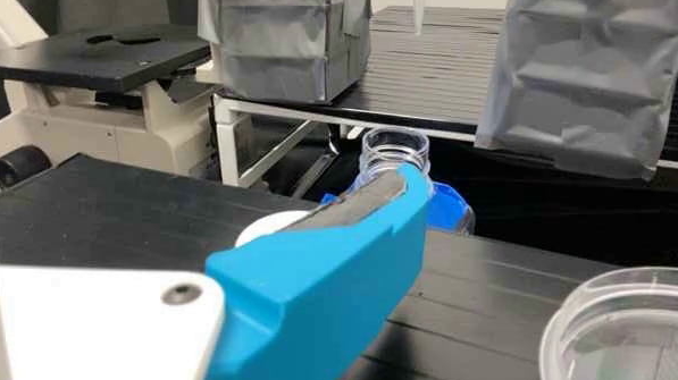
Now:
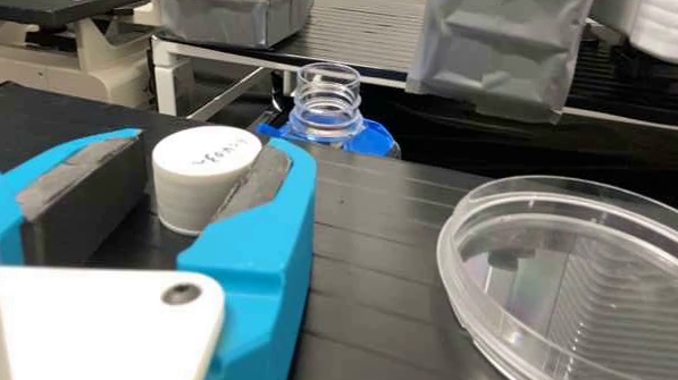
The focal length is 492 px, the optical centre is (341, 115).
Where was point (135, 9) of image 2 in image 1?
[197, 68]
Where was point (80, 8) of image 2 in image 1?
[146, 72]
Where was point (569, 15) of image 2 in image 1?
[660, 64]
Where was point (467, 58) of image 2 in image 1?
[543, 111]
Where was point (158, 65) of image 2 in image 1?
[220, 122]
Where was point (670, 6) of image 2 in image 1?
out of view
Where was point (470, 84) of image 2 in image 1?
[548, 139]
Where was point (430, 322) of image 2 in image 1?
out of view
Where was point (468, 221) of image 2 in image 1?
[573, 325]
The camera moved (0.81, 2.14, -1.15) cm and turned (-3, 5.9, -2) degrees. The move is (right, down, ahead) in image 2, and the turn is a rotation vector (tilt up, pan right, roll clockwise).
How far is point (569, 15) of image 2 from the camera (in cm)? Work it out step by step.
Same point in image 1: (660, 64)
Lens distortion: small
Without the rotation = (660, 64) rotated by (3, -5.9, 2) degrees = (596, 51)
Shift in y = 51 - 15 = 36 px
Pixels from centre = 51 - 115 = -64 px
Depth = (focal length * move down - pixels from centre * move ahead) / shift = (492 * 2.14 - (-64) * (-1.15)) / 36 = (1052.88 - 73.6) / 36 = 979.28 / 36 = 27.2 cm
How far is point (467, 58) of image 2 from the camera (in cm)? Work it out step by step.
Same point in image 1: (543, 111)
Lens distortion: small
Without the rotation = (543, 111) rotated by (3, -5.9, 2) degrees = (487, 92)
Shift in y = 92 - 58 = 34 px
Pixels from centre = 92 - 115 = -23 px
Depth = (focal length * move down - pixels from centre * move ahead) / shift = (492 * 2.14 - (-23) * (-1.15)) / 34 = (1052.88 - 26.45) / 34 = 1026.43 / 34 = 30.2 cm
